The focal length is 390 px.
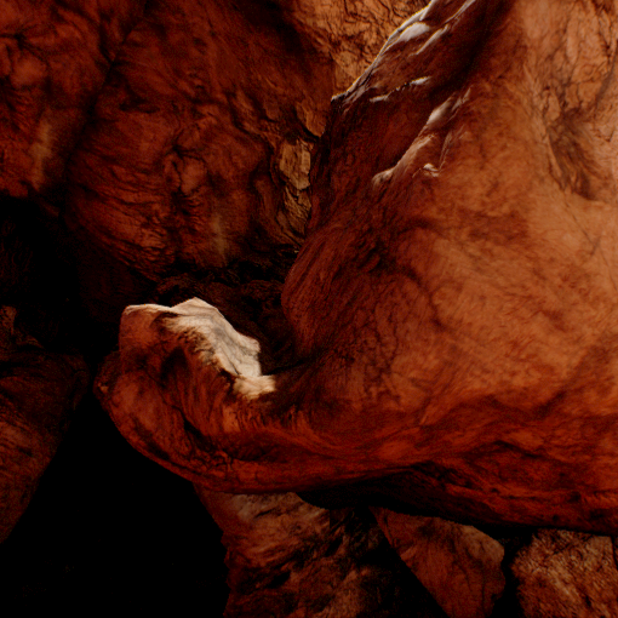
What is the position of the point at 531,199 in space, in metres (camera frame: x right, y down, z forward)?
(2.35, -1.16, 3.94)

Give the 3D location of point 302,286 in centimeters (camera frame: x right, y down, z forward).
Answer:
(-8, -33, 567)

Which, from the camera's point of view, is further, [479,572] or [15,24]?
[15,24]

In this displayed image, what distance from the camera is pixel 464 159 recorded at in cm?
392

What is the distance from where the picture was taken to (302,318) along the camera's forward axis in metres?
5.45

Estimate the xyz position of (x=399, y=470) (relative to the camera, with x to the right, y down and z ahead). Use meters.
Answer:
(1.64, 2.91, 6.92)

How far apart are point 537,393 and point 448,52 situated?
4647mm

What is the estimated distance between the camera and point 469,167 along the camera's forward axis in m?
3.90

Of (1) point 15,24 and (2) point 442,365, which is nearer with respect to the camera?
(2) point 442,365

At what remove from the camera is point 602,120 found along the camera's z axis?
491cm

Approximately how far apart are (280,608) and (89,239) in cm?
1299

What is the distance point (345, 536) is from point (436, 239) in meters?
11.5

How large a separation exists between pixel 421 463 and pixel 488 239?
13.7 feet

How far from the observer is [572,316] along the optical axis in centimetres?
401

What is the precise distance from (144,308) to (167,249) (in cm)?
778

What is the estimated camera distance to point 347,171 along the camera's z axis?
606 centimetres

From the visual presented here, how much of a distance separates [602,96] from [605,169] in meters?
1.24

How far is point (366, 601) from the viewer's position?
11.4 metres

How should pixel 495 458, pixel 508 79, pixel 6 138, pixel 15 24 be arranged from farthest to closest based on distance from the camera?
pixel 6 138, pixel 15 24, pixel 495 458, pixel 508 79

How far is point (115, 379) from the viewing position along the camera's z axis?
25.0 ft

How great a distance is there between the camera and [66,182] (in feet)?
46.2

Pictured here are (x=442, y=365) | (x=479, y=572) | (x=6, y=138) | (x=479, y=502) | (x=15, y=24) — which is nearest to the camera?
(x=442, y=365)

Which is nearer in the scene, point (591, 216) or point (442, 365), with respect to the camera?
point (442, 365)
